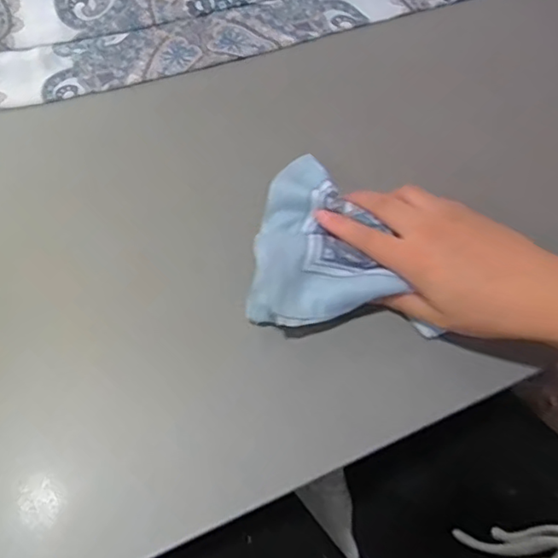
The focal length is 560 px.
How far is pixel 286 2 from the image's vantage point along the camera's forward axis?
555 mm

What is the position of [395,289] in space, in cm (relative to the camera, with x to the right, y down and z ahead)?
(7.3, 0.2, 42.5)

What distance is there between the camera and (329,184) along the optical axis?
1.499ft

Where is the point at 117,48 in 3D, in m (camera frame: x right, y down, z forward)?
(-0.159, -0.227, 0.503)

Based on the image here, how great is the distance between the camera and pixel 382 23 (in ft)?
1.962

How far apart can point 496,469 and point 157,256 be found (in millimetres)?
327

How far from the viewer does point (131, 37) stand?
19.98 inches

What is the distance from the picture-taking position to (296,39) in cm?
54.6

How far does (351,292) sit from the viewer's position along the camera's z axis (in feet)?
1.379

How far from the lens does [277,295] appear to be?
39.6 cm

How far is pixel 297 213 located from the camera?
0.447 metres

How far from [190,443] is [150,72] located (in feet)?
1.087

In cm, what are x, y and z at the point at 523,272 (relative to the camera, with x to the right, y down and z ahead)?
(14.0, -1.0, 39.0)

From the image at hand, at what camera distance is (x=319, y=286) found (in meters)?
0.413
